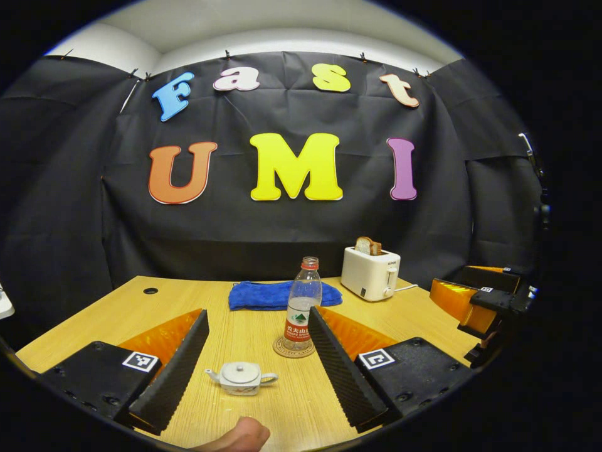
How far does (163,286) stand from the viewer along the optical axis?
0.554m

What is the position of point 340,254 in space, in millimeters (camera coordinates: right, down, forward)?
(158, 124, 766)

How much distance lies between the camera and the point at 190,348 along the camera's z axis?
0.263ft

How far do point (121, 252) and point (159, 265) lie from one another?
0.216m

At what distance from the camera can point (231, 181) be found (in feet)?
2.253

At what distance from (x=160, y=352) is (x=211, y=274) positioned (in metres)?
0.701

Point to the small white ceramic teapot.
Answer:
(241, 377)

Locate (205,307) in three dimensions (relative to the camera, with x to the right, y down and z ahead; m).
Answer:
(-0.257, 0.265, 0.474)

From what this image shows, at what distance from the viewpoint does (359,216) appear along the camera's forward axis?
0.748 m

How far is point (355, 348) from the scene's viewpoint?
86 millimetres

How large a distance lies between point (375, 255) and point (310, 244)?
242mm

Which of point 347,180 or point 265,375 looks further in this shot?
point 347,180

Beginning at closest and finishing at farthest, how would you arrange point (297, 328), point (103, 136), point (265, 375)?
point (265, 375) → point (297, 328) → point (103, 136)

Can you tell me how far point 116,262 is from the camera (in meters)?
0.585

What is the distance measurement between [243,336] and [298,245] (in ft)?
1.385

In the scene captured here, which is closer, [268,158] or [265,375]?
[265,375]

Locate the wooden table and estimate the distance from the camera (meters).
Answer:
[249, 314], 0.479 meters

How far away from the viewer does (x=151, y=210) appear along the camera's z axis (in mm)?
623

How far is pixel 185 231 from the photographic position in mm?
654
